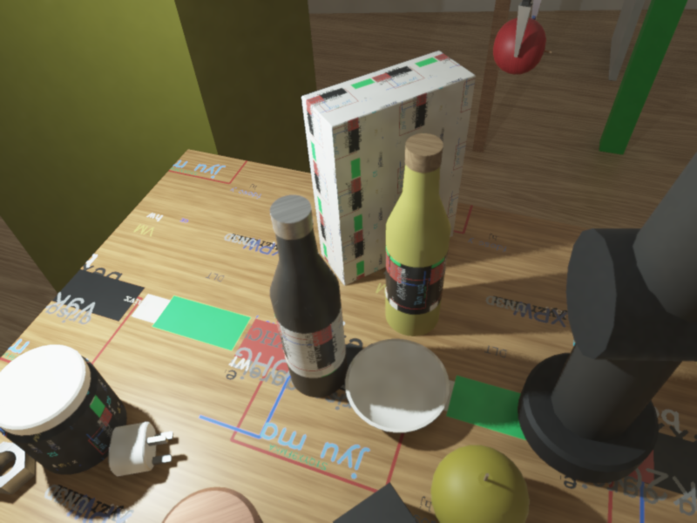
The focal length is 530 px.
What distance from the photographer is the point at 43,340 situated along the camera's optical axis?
1.962ft

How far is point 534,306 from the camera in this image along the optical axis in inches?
23.51

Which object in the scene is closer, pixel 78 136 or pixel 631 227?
pixel 78 136

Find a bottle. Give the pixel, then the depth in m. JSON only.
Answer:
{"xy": [307, 302], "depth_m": 0.426}

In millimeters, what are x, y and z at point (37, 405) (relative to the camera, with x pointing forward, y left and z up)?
(435, 255, -118)

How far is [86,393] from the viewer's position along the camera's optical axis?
455 mm

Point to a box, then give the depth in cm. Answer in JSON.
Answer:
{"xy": [373, 152], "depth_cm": 50.9}

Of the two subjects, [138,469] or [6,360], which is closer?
[138,469]

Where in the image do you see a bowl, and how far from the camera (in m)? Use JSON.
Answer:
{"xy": [397, 385], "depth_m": 0.535}

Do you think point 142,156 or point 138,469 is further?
point 142,156

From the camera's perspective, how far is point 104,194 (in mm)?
1237

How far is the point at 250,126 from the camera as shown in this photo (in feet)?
3.601

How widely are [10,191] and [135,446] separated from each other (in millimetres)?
1184

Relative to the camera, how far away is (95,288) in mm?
645

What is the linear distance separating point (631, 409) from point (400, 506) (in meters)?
0.197

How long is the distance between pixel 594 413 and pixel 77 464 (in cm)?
45.0

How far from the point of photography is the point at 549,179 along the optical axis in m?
2.159

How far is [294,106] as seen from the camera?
1277 mm

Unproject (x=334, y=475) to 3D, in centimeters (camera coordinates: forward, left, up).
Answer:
(48.3, 1.3, -19.5)

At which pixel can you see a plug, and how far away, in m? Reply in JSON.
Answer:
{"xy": [136, 449], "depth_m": 0.474}

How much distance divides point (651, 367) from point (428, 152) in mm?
222
